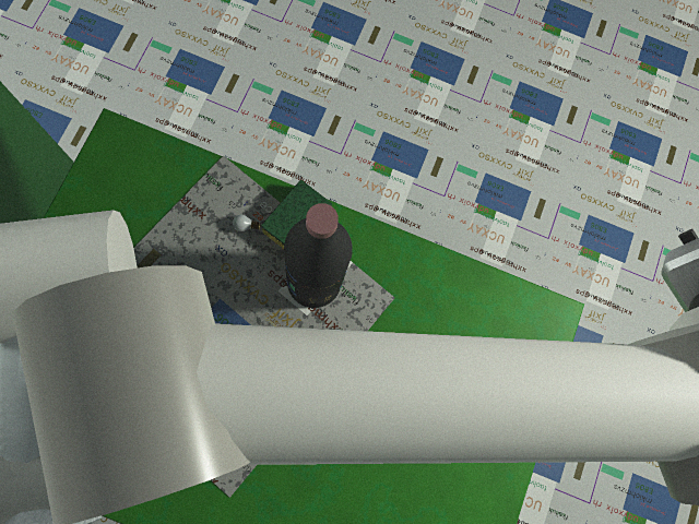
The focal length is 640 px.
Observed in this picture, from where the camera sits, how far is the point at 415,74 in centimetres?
177.8

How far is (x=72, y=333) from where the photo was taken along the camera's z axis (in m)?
0.250

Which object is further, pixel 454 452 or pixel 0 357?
pixel 0 357

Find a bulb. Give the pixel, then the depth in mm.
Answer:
(245,224), 874 mm

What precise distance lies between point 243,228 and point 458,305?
1.047ft

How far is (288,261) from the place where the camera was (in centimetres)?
69.4

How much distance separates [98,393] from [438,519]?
2.242ft

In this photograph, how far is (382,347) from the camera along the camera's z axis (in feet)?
0.981

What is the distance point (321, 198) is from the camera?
2.882ft

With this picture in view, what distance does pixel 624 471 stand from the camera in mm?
1578

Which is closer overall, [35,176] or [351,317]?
[351,317]

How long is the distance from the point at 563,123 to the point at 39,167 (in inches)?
52.53

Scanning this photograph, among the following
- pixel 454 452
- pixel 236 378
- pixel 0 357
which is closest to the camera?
pixel 236 378

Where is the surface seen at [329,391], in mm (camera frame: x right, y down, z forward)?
(-9, 57, 279)

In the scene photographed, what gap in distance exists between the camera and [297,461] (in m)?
0.291

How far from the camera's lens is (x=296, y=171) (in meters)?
1.686

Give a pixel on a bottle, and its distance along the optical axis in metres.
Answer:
(317, 257), 0.659 metres

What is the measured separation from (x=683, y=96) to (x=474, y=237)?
76.6 cm

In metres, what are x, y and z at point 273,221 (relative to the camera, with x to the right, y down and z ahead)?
(-0.103, -0.056, 0.866)
